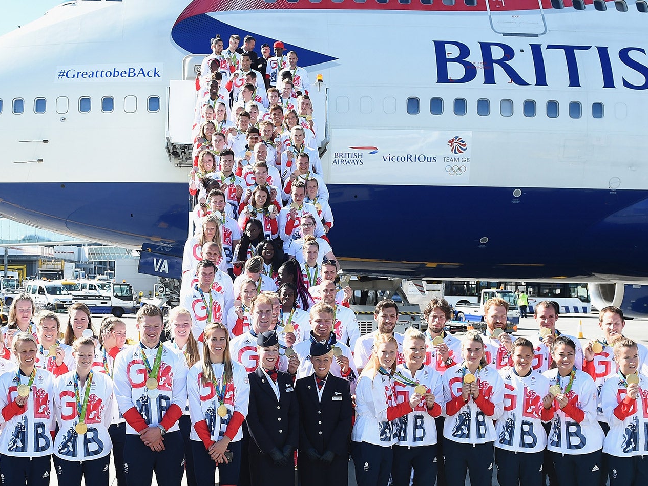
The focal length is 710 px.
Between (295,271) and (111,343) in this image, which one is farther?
(295,271)

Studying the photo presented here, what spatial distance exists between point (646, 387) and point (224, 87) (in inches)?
269

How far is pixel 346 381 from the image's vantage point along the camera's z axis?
5.48m

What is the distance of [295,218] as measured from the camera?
27.8 feet

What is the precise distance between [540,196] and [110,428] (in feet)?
28.5

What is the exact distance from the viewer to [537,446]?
565 centimetres

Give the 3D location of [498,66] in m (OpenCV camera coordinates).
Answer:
(2.79, -2.84, 11.94)

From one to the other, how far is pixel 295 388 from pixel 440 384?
3.93 feet

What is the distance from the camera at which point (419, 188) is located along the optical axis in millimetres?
11677

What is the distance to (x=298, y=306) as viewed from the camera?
719 cm

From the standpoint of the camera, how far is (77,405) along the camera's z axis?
16.7 feet

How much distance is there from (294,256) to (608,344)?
10.6 ft

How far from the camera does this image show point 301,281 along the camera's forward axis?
24.4ft

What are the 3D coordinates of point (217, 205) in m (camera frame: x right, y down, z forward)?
(-1.24, -0.44, 8.17)

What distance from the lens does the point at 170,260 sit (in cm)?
1121

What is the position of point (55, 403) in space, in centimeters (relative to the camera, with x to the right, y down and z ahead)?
(-203, 122, 514)

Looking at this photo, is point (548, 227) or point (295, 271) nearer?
point (295, 271)

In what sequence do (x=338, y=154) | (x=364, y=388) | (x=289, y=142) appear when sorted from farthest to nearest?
(x=338, y=154) > (x=289, y=142) > (x=364, y=388)

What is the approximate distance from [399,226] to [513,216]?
1.92 meters

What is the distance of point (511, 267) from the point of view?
13.3 m

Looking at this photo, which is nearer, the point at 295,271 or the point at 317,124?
the point at 295,271

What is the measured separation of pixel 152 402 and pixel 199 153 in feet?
16.3

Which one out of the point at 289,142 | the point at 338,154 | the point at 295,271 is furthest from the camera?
the point at 338,154
